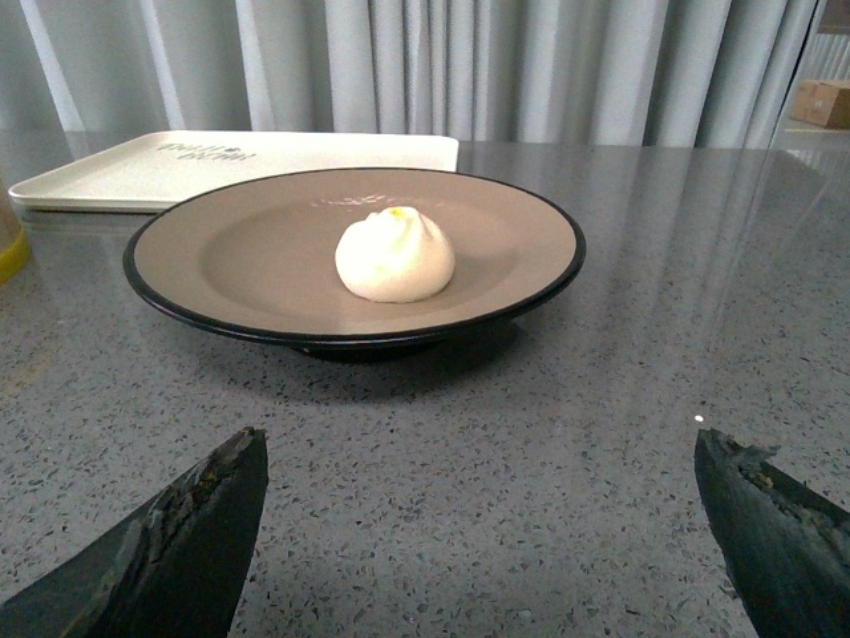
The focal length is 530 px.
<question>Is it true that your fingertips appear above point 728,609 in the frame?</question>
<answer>Yes.</answer>
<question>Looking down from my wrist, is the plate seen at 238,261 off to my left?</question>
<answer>Yes</answer>
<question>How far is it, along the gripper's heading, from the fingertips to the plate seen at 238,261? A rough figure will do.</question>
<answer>Around 0.18 m forward.</answer>
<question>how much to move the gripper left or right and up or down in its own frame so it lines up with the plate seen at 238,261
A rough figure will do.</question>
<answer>Move the gripper 0.11 m left and 0.04 m down.</answer>
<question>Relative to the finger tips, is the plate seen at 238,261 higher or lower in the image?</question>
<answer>The plate seen at 238,261 is higher in the image.</answer>
